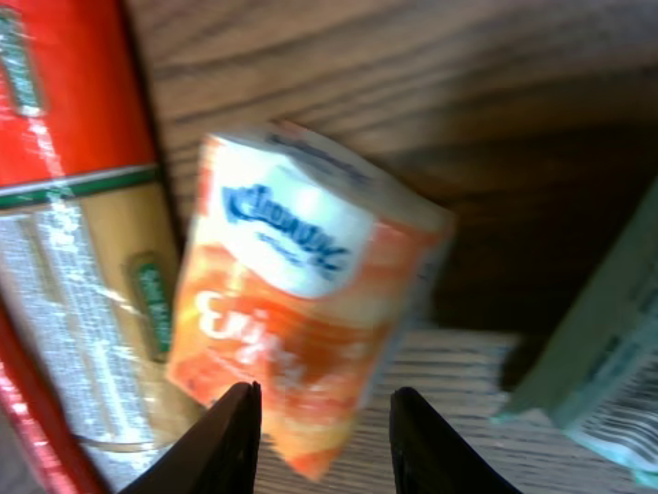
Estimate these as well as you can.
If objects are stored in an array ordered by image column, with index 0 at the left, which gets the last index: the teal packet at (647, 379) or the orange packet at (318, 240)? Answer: the teal packet
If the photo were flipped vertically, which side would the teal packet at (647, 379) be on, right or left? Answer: right
